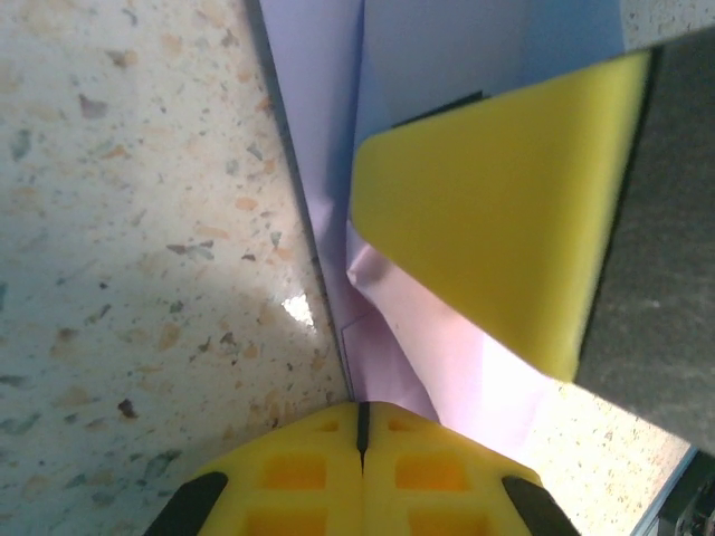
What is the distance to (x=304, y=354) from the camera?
0.271 ft

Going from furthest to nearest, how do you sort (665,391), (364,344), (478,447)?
(364,344) → (478,447) → (665,391)

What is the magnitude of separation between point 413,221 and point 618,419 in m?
0.189

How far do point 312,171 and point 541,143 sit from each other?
0.038 metres

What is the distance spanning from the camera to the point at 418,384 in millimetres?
103

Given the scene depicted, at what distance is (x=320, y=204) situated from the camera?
75mm

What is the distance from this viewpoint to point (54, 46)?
0.167ft

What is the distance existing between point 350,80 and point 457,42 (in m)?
0.026

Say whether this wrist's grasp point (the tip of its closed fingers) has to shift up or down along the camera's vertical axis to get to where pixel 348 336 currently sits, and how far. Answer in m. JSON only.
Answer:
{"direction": "up", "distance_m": 0.020}

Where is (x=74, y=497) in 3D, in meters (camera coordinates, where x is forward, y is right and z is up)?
(0.064, -0.042, -0.034)

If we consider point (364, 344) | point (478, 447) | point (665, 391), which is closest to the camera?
point (665, 391)

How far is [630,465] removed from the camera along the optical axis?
222 mm

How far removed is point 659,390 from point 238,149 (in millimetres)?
63

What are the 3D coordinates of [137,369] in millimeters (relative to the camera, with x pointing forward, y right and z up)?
(65, -33, -15)

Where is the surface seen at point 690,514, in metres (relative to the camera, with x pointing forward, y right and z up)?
(0.297, 0.229, -0.170)

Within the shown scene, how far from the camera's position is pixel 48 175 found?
0.175 feet

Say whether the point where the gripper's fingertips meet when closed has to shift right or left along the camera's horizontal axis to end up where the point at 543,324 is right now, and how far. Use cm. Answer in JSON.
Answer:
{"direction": "right", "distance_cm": 2.0}

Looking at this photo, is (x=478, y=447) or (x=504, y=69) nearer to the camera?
(x=478, y=447)

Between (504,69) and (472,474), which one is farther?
(504,69)

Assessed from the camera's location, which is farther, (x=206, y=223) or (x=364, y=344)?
(x=364, y=344)

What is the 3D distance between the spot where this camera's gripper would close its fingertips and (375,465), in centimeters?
2.9

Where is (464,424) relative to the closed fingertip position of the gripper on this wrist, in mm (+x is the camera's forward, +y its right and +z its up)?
(22, 27, -8)

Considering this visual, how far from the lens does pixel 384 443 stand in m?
0.071

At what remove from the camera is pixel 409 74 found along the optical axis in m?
0.079

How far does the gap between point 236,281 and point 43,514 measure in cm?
4.3

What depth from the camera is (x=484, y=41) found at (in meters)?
0.088

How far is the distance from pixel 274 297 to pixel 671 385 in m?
0.057
